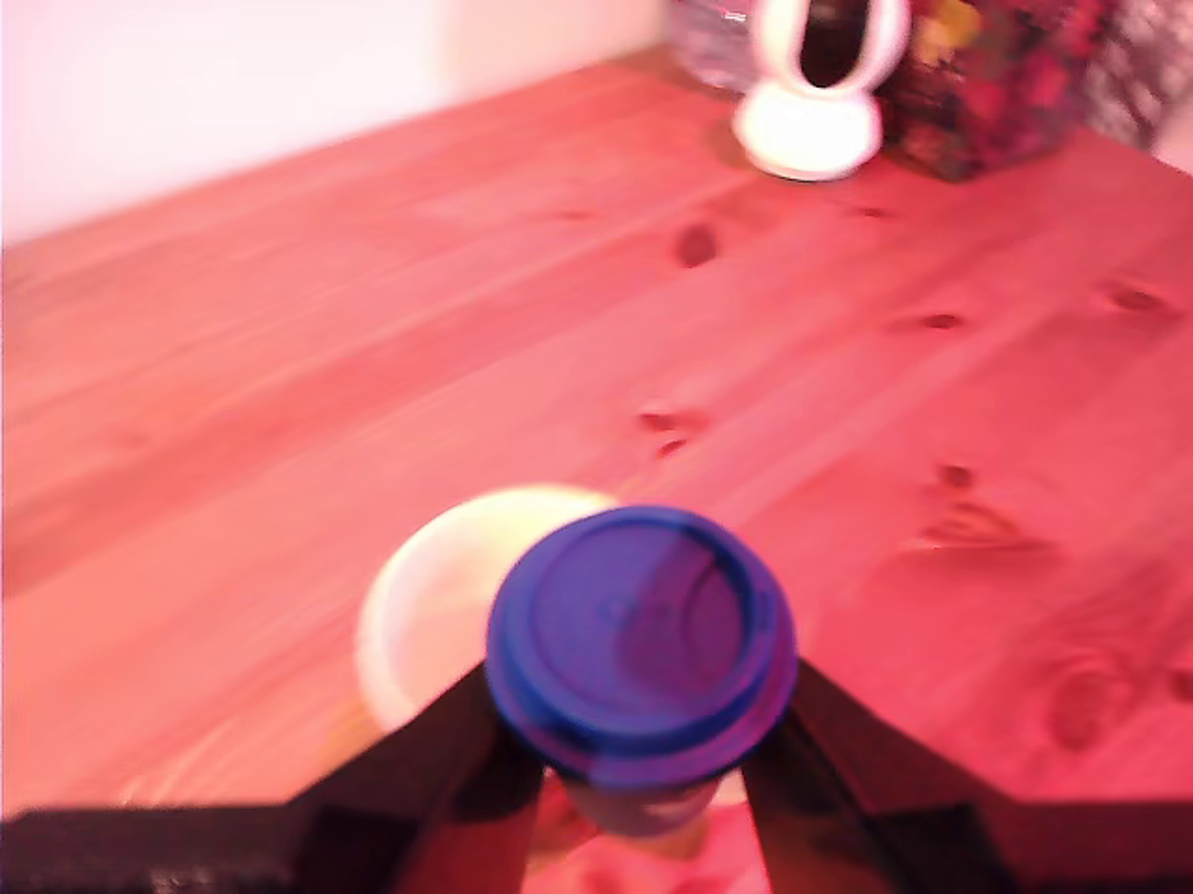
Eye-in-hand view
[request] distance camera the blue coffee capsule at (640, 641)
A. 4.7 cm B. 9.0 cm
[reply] B
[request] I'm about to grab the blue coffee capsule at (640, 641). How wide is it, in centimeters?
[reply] 3.2 cm
